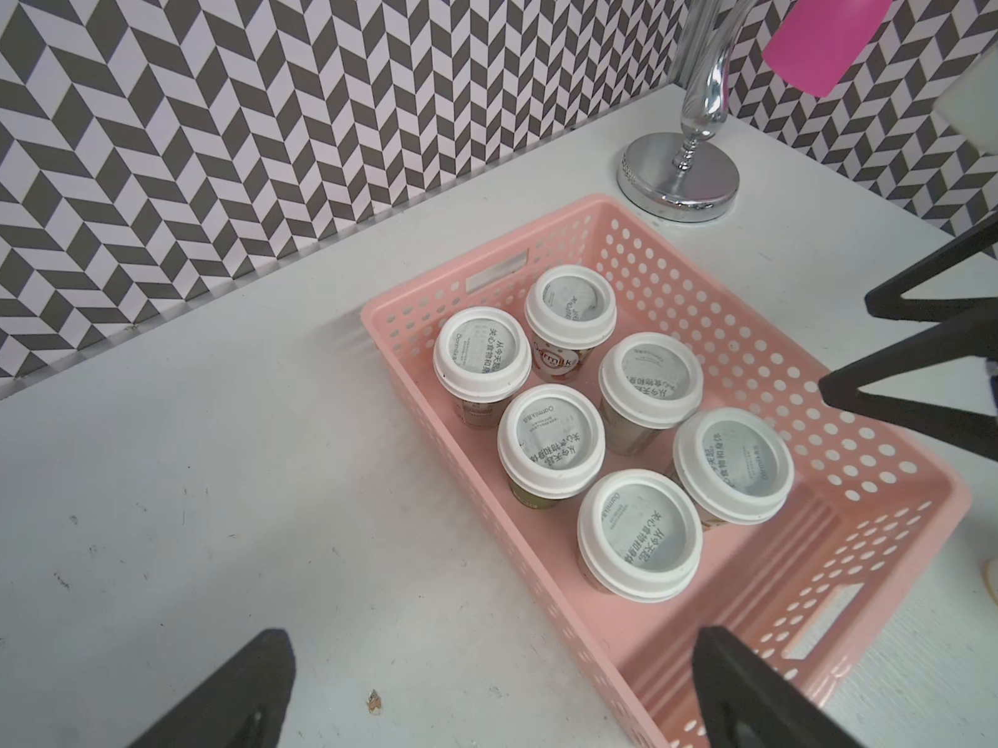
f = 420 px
Query: Splitting the photo down the middle, which half would be safe to throw away if the part of the basket located at (804,580) is needed, right or left?
A) left B) right
Result: A)
Query: Suppose the yogurt cup located at (550,429) is dragged straight away from the cup lid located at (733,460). Which way does it move in the camera's view, left or right?
A) left B) right
Result: A)
